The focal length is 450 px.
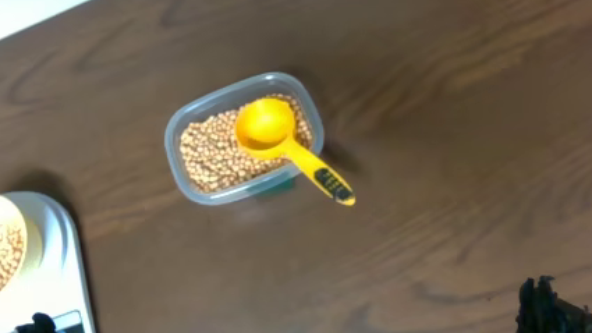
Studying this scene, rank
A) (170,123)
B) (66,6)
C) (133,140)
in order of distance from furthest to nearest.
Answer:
1. (66,6)
2. (133,140)
3. (170,123)

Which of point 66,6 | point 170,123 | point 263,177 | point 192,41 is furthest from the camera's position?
point 66,6

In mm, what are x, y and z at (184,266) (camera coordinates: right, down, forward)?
(-125, 112, 496)

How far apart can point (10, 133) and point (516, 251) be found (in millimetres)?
628

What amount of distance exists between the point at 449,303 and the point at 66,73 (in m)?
0.558

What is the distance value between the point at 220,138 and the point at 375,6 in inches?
10.50

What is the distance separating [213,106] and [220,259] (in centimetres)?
16.8

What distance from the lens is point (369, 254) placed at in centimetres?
47.8

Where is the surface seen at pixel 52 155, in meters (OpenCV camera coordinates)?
(-0.313, -0.014, 0.564)

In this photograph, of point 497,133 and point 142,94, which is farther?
point 142,94

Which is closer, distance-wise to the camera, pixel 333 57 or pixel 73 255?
pixel 73 255

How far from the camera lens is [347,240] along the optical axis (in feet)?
1.595

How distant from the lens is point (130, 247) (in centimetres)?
51.1

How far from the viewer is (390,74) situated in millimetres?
548

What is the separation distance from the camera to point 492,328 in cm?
44.1

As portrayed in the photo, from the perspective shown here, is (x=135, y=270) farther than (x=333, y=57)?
No

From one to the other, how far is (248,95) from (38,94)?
1.039 ft

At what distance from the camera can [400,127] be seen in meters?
0.523

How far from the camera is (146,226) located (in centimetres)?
51.7

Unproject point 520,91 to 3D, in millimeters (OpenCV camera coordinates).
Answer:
(251, -84, 521)

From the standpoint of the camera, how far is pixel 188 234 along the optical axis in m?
0.508

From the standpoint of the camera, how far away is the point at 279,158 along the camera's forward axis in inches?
18.48

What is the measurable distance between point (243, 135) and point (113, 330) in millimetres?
257
